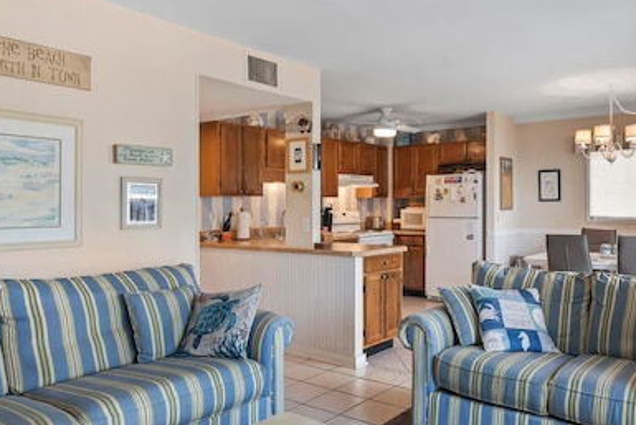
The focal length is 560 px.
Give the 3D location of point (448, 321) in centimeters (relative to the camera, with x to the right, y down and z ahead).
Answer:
(73, 61, 308)

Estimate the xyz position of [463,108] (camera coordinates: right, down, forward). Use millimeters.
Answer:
(1735, -1238, 6472)

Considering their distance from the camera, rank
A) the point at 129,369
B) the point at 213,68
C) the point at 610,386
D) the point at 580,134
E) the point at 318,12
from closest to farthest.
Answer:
the point at 610,386, the point at 129,369, the point at 318,12, the point at 213,68, the point at 580,134

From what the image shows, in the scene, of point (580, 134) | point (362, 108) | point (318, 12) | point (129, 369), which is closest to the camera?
point (129, 369)

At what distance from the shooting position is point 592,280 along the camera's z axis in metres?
3.02

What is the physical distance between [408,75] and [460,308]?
253 cm

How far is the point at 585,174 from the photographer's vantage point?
6.69m

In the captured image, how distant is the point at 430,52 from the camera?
4.17 m

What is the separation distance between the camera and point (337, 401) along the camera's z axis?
3669mm

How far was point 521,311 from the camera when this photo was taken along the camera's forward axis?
297cm

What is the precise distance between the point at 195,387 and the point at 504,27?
282cm

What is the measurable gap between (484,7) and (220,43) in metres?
1.85

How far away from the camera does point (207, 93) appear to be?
4.53 metres

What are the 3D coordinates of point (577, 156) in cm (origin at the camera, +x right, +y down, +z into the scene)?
(328, -71, 675)

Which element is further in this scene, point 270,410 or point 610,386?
point 270,410

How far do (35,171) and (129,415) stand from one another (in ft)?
4.79

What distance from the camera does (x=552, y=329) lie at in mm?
3020

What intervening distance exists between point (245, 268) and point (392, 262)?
130 centimetres

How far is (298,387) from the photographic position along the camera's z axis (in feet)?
13.0

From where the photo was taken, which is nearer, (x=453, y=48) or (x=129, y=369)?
(x=129, y=369)

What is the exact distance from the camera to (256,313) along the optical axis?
10.4 feet

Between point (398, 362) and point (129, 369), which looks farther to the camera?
point (398, 362)

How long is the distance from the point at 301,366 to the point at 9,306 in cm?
233
